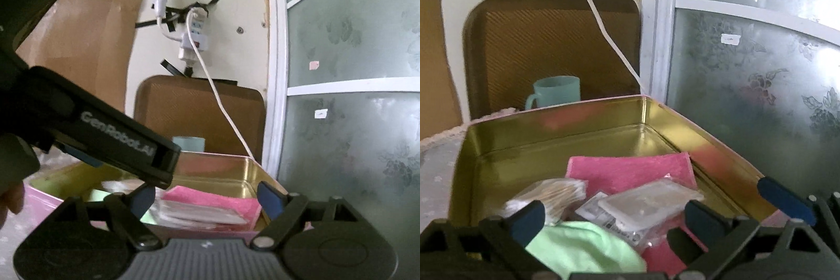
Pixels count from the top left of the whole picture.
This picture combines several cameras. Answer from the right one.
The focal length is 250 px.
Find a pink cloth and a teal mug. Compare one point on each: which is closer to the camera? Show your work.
Pink cloth: at (632, 166), depth ≈ 33.8 cm
Teal mug: at (555, 91), depth ≈ 38.0 cm
Comparison: 33.8 < 38.0
Answer: pink cloth
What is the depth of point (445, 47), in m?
0.299
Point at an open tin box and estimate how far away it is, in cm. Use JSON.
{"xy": [559, 130], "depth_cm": 38.7}
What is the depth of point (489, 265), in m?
0.060
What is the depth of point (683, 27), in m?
0.457
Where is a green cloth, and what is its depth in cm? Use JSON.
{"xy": [585, 246], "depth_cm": 19.6}
